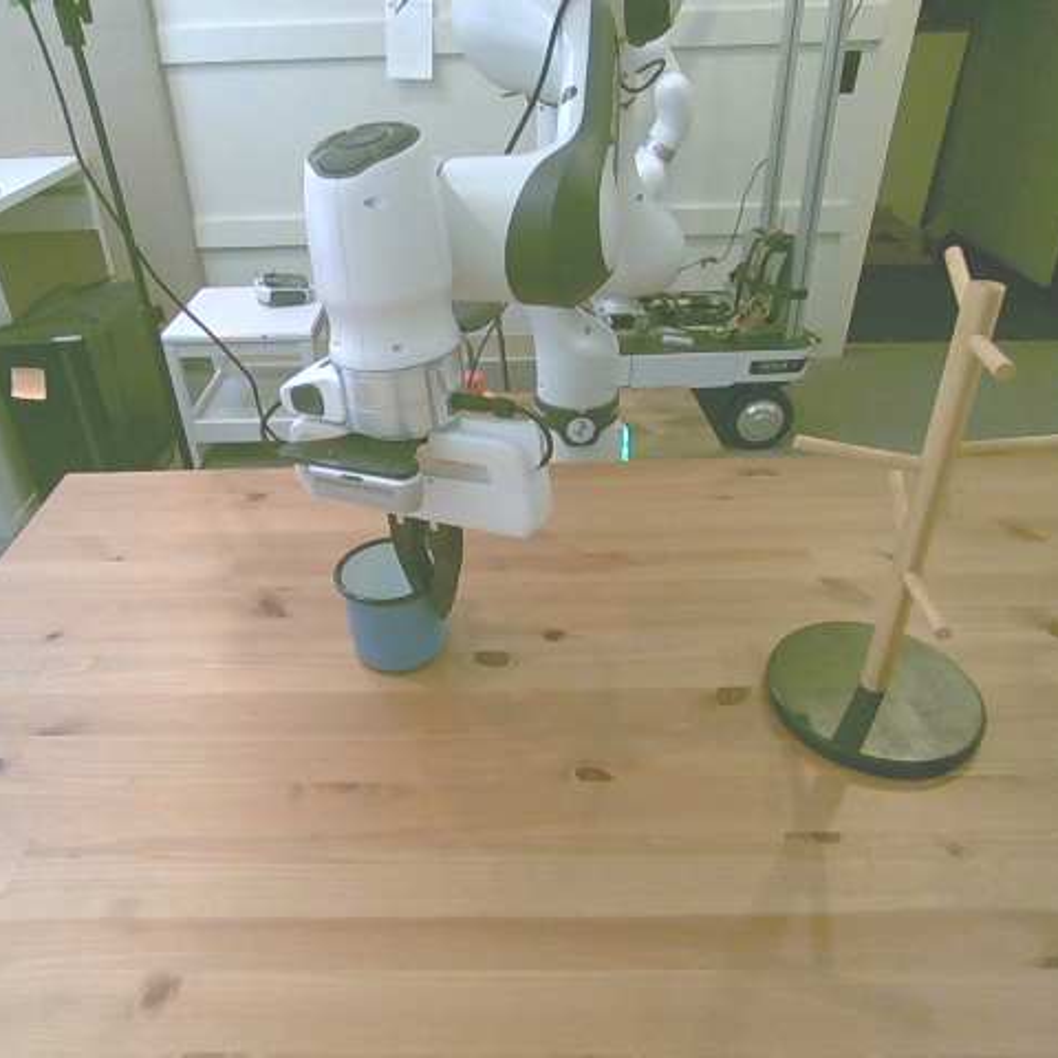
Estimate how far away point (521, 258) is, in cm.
54.2
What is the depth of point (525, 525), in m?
0.57
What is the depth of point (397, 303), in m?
0.51
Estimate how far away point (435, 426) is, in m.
0.56
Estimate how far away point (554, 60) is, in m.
0.62
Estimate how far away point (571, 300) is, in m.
0.56
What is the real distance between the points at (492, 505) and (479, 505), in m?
0.01
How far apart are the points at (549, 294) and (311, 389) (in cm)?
17.1
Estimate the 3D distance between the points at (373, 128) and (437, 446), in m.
0.20
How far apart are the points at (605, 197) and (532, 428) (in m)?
0.15
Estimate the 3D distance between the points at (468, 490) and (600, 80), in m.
0.29
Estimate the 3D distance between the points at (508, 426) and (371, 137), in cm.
19.0
